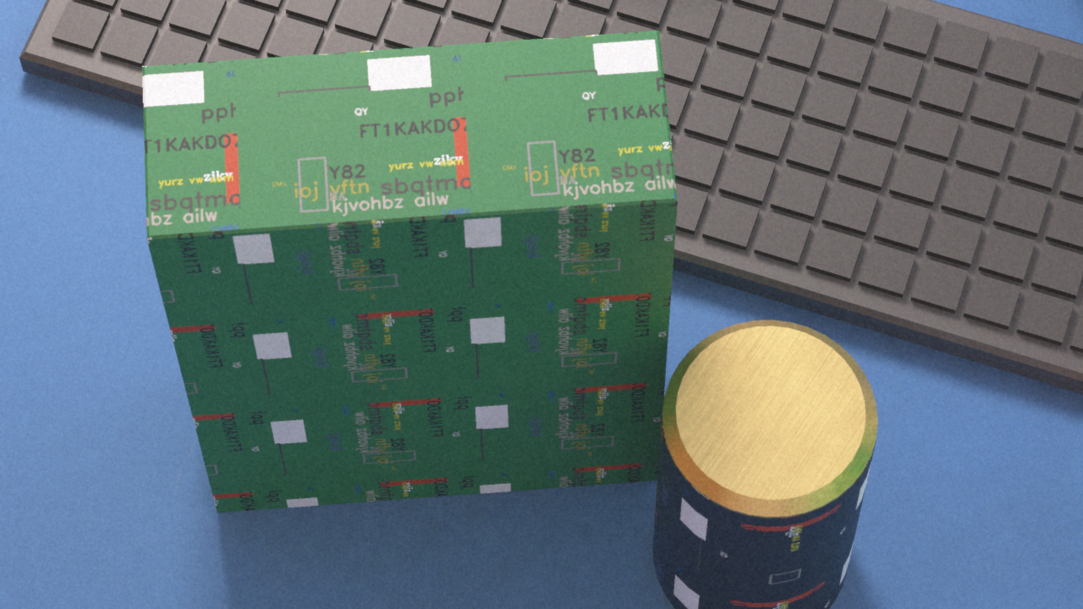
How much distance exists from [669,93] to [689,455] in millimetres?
213

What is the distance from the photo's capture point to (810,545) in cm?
100.1

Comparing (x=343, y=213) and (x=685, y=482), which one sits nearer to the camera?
(x=343, y=213)

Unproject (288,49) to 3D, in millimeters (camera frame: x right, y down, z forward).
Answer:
(-91, -92, 1160)

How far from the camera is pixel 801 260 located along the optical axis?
1.126 m

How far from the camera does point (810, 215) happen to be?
1130 millimetres

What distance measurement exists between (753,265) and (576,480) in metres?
0.100

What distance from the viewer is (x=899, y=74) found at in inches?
45.45

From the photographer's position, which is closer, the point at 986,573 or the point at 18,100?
the point at 986,573

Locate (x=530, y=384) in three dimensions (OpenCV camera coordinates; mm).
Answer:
(-4, 25, 1024)

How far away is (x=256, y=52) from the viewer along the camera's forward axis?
3.816 feet

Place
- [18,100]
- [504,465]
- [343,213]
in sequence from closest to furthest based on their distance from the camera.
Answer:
[343,213] < [504,465] < [18,100]

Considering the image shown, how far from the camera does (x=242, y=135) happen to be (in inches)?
36.50

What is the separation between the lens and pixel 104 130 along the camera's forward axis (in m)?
1.166

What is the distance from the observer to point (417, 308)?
38.09 inches

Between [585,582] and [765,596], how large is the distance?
80 mm

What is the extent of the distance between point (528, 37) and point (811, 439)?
24.8 centimetres
